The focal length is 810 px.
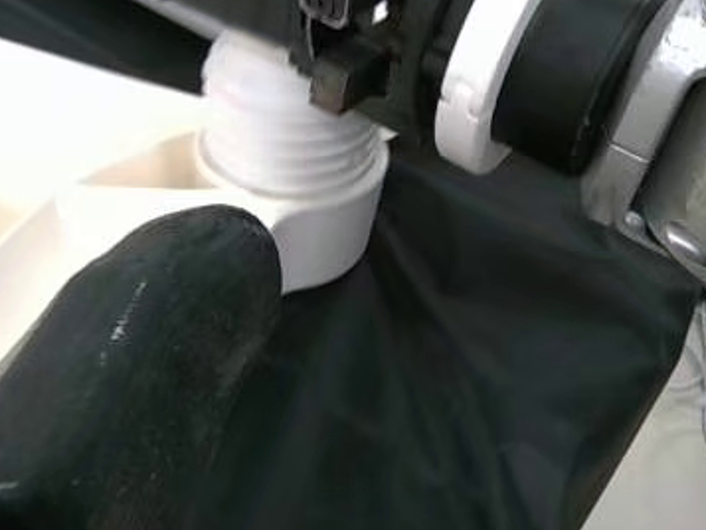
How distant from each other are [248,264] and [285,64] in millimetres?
110

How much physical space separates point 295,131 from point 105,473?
0.15 meters

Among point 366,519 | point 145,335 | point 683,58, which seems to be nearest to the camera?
point 145,335

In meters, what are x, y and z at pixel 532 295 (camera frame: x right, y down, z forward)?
(0.060, 0.010, 0.264)

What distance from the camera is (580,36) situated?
0.485 feet

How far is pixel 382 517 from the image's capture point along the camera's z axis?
19.9 centimetres

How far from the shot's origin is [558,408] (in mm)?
230

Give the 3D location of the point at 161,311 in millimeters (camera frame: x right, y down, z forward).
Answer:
(-17, 4, 75)

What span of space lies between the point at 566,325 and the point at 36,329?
206 mm

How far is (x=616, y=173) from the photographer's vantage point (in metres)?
0.16

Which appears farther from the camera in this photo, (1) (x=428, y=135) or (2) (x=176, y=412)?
(1) (x=428, y=135)

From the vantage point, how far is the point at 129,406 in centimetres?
6.6

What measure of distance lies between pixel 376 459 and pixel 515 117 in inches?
3.87

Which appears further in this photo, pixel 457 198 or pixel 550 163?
pixel 457 198

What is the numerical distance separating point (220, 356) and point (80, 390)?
0.071 ft

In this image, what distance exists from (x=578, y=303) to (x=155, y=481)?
21.5 centimetres

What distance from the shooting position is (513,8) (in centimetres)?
14.6

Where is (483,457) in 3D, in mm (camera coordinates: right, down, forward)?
(35, 51, 215)

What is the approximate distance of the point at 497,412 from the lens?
0.744 ft

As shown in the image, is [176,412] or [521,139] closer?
[176,412]

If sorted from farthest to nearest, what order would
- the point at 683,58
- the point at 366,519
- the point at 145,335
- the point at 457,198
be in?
the point at 457,198, the point at 366,519, the point at 683,58, the point at 145,335

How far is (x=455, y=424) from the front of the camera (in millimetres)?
222

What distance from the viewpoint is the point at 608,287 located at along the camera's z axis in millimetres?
271
